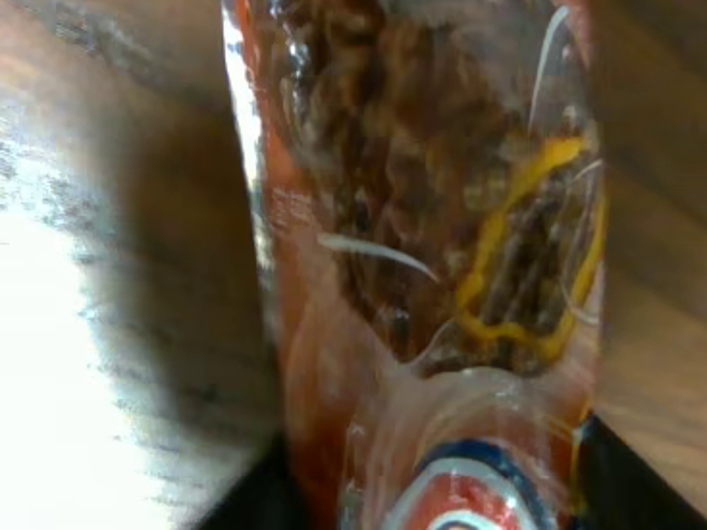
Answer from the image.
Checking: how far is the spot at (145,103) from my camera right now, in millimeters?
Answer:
about 78 mm
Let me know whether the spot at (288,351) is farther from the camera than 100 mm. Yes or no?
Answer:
no
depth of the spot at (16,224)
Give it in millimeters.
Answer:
about 81 mm
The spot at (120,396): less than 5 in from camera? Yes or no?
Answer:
yes
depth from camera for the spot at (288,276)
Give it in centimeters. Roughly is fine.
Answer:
about 7 cm
